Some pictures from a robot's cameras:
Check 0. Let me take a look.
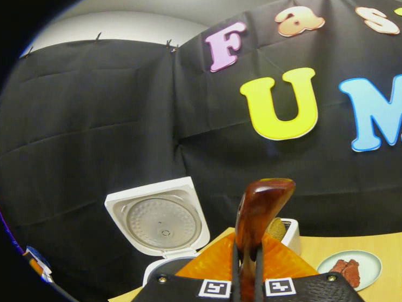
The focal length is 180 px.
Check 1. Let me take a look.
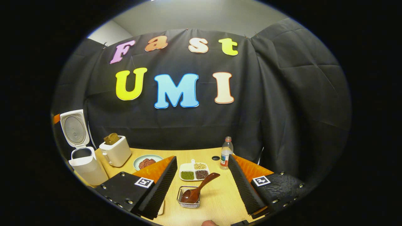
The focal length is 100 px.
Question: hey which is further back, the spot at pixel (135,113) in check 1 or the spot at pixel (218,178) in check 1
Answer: spot at pixel (135,113) in check 1

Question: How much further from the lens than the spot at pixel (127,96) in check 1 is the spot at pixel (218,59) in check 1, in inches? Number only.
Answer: 4.1

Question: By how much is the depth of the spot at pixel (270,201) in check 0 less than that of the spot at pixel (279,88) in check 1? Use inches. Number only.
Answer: 20.1

